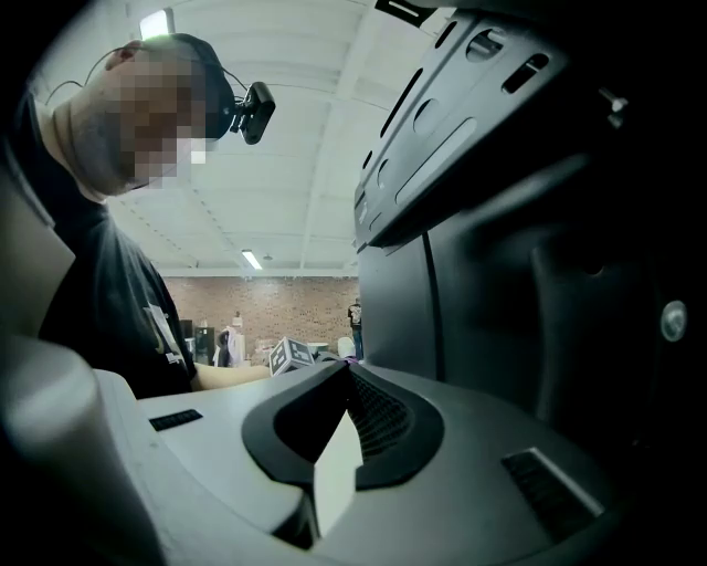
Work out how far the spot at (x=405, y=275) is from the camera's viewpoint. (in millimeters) 247 millimeters
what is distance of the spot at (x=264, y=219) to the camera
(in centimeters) 245.1 centimeters
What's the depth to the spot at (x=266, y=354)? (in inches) 136.4 inches
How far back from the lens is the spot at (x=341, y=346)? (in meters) 4.177 meters
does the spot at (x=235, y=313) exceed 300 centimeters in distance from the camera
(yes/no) Yes
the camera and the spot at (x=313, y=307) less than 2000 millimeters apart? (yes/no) No
